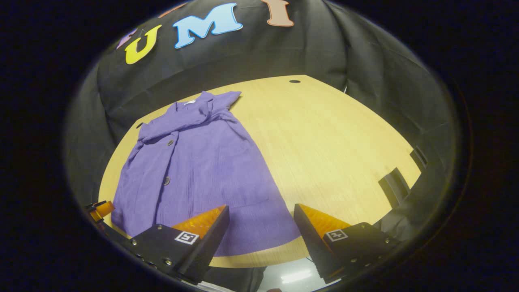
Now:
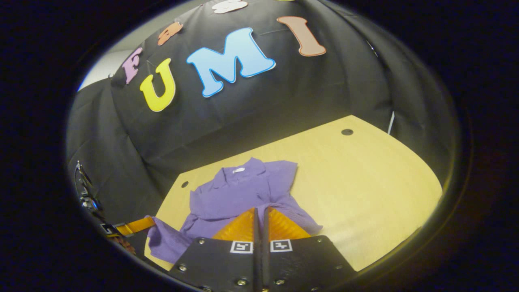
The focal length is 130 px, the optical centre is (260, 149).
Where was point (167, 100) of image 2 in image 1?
[143, 53]
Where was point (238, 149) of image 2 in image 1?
[193, 92]
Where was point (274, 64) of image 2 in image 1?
[241, 26]
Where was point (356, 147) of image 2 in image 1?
[299, 89]
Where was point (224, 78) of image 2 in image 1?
[196, 34]
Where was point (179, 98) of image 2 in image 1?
[154, 51]
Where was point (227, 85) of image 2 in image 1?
[197, 39]
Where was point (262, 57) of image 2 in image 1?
[234, 22]
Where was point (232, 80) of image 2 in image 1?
[203, 36]
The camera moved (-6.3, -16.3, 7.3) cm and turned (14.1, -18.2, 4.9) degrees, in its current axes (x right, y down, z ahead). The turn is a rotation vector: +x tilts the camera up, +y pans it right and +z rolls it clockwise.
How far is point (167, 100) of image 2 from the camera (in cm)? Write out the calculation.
Same point in image 1: (143, 53)
Lens distortion: too large to triangulate
Depth by eye ≈ 52.0 cm
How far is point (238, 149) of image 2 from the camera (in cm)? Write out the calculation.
Same point in image 1: (193, 92)
Lens distortion: too large to triangulate
Depth by eye ≈ 65.7 cm
